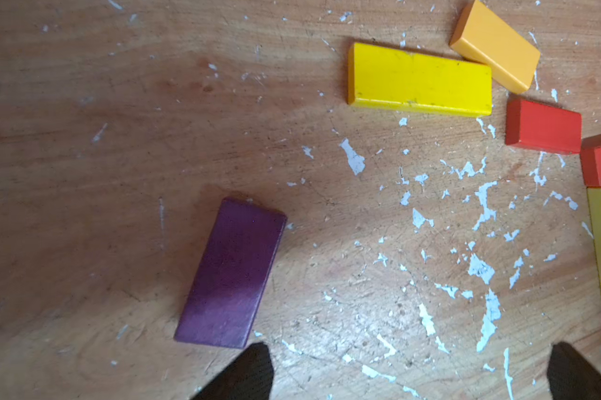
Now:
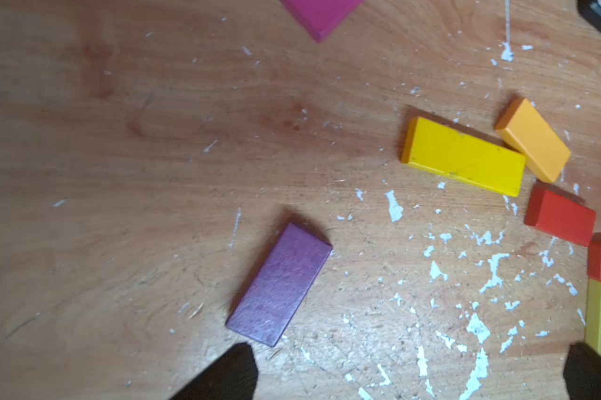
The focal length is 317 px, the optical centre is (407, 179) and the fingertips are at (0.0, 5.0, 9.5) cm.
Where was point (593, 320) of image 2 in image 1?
[600, 231]
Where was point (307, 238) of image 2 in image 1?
[254, 217]
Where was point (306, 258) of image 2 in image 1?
[257, 239]
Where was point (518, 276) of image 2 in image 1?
[512, 203]
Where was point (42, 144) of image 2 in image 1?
out of view
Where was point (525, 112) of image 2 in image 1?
[480, 16]
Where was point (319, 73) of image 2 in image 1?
[220, 16]
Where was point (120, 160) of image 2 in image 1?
out of view
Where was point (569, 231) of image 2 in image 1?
[556, 142]
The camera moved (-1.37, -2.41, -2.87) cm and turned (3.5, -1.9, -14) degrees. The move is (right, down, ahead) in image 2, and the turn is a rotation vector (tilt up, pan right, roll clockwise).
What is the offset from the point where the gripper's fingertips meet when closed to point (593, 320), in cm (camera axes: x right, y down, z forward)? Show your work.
Same point in image 1: (600, 231)
Lens distortion: small, but non-square pixels can throw off triangulation
Depth ≈ 27.4 cm
Right of the camera ≈ 16.0 cm
Down from the camera ≈ 11.5 cm
From the fingertips = (right, down, depth) - fingertips = (16.0, 11.5, 27.4) - (0.0, 5.0, 9.5) = (16.0, 6.5, 17.9) cm
Between the fingers? no
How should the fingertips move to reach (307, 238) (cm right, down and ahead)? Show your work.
Same point in image 1: (254, 217)
Lens distortion: small
Corrected for the turn = (254, 217) rotated by (-3.5, 1.9, 14) degrees = (259, 199)
Parallax in x = 259 - 307 = -48 px
Pixels from centre = 259 - 407 = -148 px
Depth = (focal length · move right - pixels from centre · move ahead) / parallax = (317 · (-1.37) - (-148) · (-2.87)) / (-48) = (-434.29 - 424.76) / (-48) = -859.05 / (-48) = 17.9 cm
Right of the camera = (x - centre x) · depth / focal length = (307 - 407) · 17.9 / 317 = -5.6 cm
Down from the camera = (y - centre y) · depth / focal length = (238 - 179) · 17.9 / 317 = 3.3 cm
From the fingertips = (right, down, depth) - fingertips = (-5.6, 3.3, 17.9) - (0.0, 5.0, 9.5) = (-5.6, -1.7, 8.4) cm
Between the fingers? no
